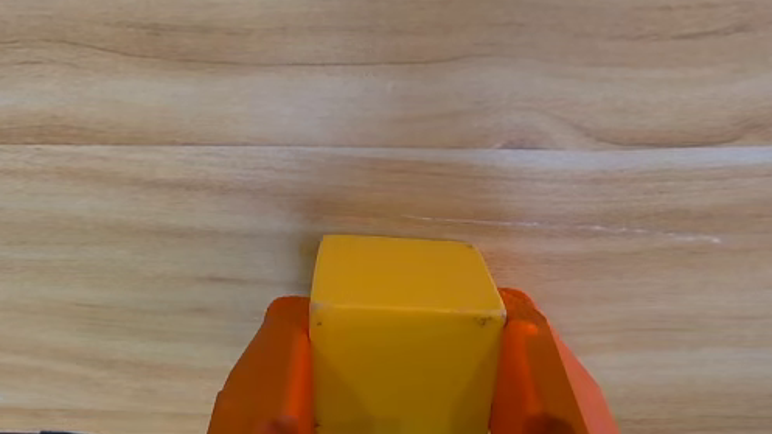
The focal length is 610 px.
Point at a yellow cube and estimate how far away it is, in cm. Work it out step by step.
Pixel: (409, 316)
Edges: (312, 346), (497, 357)
Size in pixels = sqrt((497 - 312)^2 + (357 - 346)^2) = 185 px
True size ≈ 3.8 cm
Distance from the camera = focal length * true size / size in pixels = 610 * 3.8 / 185 = 12.5 cm
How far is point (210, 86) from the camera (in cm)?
14.0
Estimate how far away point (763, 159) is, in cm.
14.1
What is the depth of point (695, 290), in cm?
15.5
